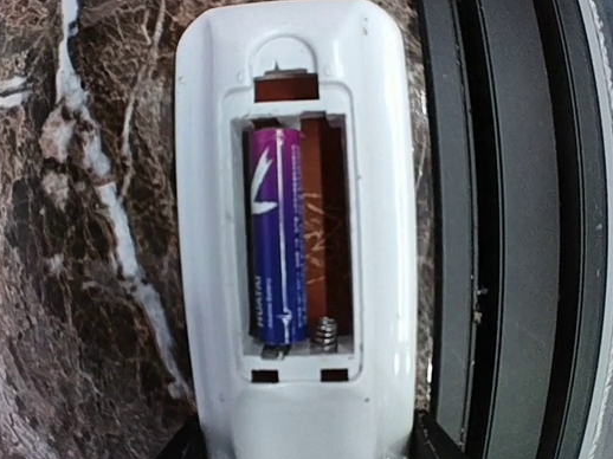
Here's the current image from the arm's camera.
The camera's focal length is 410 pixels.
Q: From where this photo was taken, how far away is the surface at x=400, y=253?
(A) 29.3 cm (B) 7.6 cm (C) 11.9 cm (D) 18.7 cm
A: (B)
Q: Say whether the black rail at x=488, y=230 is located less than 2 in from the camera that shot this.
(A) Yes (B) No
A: (B)
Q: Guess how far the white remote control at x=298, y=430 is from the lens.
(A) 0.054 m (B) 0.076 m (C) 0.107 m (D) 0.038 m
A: (B)
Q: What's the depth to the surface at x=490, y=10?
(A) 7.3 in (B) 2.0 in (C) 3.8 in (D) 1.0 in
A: (C)
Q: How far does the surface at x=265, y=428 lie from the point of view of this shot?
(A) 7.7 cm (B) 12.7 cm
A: (A)
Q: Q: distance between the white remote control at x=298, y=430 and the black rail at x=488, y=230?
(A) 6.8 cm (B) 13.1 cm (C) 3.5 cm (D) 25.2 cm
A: (A)
